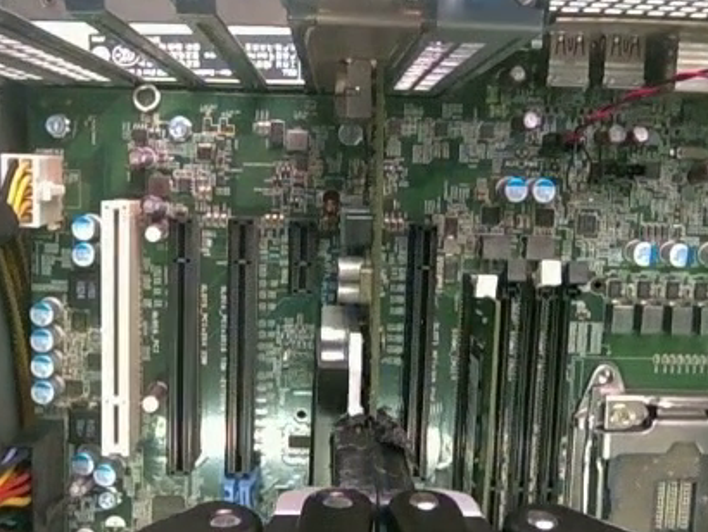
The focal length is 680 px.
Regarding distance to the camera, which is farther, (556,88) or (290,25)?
(556,88)

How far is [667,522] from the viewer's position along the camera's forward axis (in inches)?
11.23

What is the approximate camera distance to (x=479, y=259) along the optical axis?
271 millimetres

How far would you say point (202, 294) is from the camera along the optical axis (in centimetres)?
26.9

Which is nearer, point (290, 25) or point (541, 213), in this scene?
point (290, 25)

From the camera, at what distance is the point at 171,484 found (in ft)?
0.91

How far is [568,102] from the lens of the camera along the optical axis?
26.2 cm

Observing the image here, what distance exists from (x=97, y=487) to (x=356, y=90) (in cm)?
19.4

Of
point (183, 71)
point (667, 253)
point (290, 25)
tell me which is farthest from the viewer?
point (667, 253)

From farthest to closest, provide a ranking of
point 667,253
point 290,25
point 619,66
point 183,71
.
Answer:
1. point 667,253
2. point 619,66
3. point 183,71
4. point 290,25

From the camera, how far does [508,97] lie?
26.2cm

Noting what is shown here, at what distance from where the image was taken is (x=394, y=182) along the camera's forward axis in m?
0.27

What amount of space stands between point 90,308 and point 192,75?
0.335ft

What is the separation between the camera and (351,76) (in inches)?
7.39

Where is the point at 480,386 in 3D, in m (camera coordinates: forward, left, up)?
(0.275, -0.050, -0.048)

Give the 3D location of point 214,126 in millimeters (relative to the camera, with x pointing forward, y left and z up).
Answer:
(262, 54, 54)

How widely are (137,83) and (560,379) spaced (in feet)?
0.66

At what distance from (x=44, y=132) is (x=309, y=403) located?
0.492 feet

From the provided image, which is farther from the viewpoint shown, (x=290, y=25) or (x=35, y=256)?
(x=35, y=256)

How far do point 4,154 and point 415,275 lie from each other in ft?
0.52

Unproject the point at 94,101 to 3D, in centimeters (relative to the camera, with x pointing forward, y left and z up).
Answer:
(25.7, 10.1, 6.4)

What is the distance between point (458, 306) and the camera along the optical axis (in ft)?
0.90

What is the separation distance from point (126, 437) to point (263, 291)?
0.249 feet
